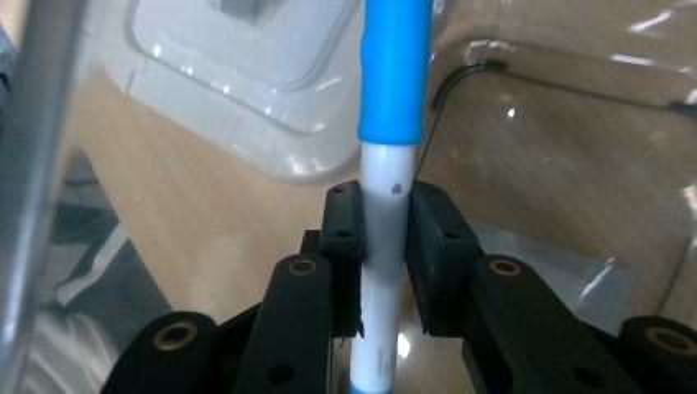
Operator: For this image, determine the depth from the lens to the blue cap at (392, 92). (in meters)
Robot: 0.090 meters
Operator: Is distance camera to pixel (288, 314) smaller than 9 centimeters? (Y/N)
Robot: Y
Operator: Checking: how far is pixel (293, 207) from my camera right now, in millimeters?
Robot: 174 millimeters
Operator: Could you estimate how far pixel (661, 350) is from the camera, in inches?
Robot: 2.2 inches
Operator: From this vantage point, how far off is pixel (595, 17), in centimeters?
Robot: 13.5 centimeters
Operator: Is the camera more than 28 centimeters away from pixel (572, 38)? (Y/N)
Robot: N
